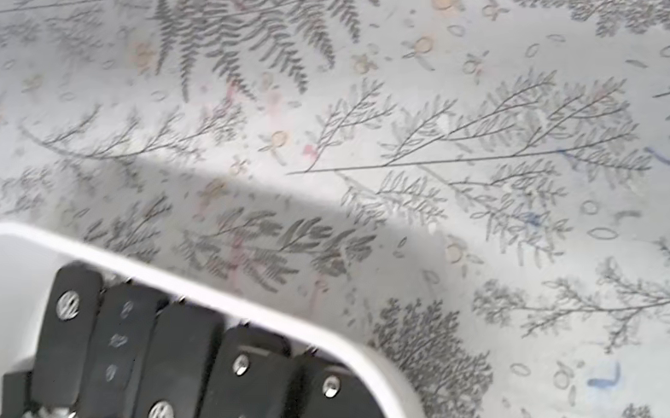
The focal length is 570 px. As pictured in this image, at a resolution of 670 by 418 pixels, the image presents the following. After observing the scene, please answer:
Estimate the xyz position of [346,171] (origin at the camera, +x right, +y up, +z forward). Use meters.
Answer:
(0.007, 0.019, 0.286)

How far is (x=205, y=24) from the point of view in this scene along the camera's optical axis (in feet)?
1.092

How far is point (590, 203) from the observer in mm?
239

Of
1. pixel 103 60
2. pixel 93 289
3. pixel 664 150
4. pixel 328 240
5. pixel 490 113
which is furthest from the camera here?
pixel 103 60

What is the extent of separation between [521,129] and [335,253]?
104mm

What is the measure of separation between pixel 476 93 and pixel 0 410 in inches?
11.12

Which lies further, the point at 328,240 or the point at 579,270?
the point at 328,240

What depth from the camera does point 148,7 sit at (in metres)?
0.351

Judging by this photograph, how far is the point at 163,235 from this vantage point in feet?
1.059

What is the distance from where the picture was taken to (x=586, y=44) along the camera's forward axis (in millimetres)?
247

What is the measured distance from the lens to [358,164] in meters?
0.284

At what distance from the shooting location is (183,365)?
28.6cm

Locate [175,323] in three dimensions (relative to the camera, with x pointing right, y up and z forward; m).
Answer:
(-0.073, -0.048, 0.291)

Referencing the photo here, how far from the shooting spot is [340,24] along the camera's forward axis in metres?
0.299

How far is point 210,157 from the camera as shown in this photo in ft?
1.045

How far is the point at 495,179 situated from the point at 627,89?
6.9cm

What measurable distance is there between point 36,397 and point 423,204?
0.212 meters

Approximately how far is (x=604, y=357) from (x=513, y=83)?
11.7 cm

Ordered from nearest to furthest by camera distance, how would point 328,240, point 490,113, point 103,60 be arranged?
1. point 490,113
2. point 328,240
3. point 103,60

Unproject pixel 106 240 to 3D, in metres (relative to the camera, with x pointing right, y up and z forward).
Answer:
(-0.124, -0.013, 0.337)

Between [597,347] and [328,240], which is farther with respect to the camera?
[328,240]

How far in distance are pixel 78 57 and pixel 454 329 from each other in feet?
0.901

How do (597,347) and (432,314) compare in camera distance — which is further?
(432,314)
